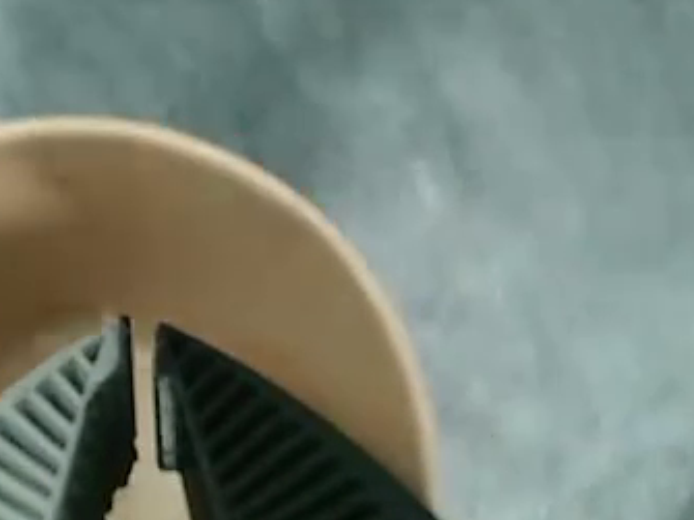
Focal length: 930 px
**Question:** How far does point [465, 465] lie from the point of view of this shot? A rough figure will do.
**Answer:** 217 millimeters

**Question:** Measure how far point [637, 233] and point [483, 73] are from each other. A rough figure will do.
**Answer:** 49 millimeters

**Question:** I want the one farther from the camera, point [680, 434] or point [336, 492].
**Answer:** Point [680, 434]

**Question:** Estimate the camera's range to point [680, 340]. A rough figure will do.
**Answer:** 209 millimeters

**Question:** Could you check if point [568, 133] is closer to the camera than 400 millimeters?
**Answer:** Yes

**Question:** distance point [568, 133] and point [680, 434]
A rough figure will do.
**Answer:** 85 millimeters

